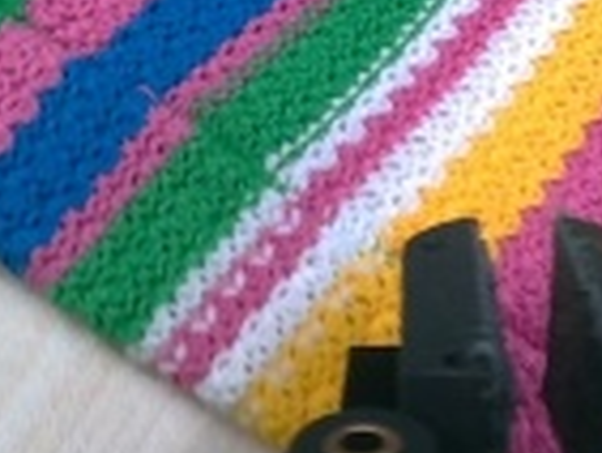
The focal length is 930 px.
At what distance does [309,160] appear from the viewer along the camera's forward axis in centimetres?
13.8

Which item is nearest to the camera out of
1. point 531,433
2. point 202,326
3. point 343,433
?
point 343,433

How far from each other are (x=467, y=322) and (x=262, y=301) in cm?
5.1

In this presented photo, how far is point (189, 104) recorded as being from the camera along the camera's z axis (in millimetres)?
142

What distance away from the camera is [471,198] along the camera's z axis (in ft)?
0.439

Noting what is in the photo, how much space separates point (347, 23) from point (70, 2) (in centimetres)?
4.3

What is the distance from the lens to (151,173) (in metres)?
0.138

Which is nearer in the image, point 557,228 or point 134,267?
point 557,228

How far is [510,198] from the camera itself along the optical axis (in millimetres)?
134

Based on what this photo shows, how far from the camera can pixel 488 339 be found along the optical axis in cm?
7.9

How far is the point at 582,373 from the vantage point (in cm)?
8.4

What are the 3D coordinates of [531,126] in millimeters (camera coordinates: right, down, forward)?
(36, -15, 140)

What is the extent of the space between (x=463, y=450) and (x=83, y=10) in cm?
10.2

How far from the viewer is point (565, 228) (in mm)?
100

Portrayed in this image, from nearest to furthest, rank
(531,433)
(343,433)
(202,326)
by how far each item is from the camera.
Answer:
1. (343,433)
2. (531,433)
3. (202,326)

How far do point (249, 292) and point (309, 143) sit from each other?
0.025m

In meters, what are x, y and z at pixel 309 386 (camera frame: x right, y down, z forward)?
(0.002, 0.021, 0.123)

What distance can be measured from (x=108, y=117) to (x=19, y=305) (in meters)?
0.030

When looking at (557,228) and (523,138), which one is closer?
(557,228)

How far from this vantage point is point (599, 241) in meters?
0.095

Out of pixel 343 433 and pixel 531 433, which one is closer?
pixel 343 433

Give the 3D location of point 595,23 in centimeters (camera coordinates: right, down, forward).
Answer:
(4.9, -3.4, 14.8)
